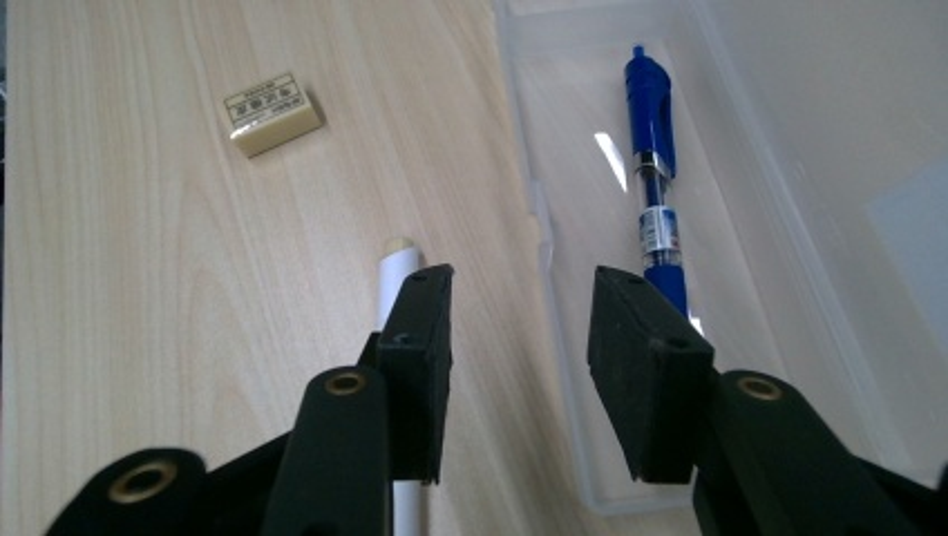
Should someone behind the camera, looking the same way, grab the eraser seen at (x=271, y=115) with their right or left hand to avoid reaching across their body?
left

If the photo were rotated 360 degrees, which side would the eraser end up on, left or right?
left

